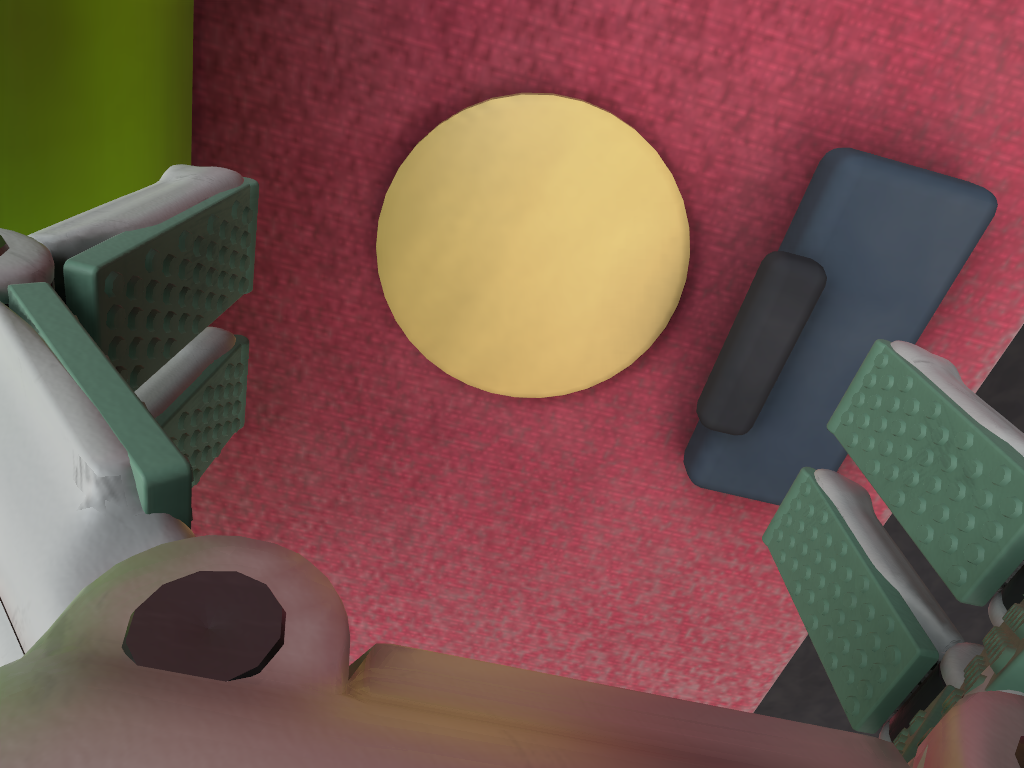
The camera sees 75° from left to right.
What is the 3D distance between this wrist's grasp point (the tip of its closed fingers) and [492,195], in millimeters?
92

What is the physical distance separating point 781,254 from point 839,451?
7.8 centimetres

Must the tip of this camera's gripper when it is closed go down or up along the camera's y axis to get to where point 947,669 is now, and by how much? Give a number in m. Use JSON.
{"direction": "down", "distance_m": 0.042}

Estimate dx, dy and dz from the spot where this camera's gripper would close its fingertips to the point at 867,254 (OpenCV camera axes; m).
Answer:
(0.097, -0.037, 0.064)

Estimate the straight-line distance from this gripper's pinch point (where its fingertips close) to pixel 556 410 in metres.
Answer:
0.117

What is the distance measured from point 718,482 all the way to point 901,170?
0.112 metres

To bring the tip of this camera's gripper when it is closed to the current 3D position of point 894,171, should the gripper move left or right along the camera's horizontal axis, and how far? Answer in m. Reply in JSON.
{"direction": "right", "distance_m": 0.099}

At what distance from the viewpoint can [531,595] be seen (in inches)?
11.50

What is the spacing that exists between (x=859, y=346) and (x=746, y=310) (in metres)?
0.041

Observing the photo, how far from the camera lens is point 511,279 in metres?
0.214

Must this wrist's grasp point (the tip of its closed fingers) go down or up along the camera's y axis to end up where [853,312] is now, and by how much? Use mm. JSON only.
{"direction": "up", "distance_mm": 21}

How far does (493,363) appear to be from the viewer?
229mm

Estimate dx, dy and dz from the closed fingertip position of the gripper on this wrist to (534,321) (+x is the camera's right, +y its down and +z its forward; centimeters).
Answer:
(0.1, -2.0, 9.1)

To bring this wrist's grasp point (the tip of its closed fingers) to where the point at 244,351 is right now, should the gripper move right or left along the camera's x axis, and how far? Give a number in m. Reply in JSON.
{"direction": "left", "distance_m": 0.056}

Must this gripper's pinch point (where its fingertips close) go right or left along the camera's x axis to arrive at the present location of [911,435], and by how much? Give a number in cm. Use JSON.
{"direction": "right", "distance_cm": 5.8}

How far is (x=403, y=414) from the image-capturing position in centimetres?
24.8

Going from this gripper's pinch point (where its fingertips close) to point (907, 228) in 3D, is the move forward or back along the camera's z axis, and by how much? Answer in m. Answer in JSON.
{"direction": "forward", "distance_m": 0.060}

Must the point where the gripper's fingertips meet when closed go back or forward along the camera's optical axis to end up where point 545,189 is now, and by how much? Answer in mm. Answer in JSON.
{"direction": "forward", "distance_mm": 70}

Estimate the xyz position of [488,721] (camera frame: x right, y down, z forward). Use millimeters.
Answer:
(-1, 19, 38)

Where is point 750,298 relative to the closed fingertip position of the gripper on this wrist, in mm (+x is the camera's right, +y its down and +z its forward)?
(64, -25, 67)
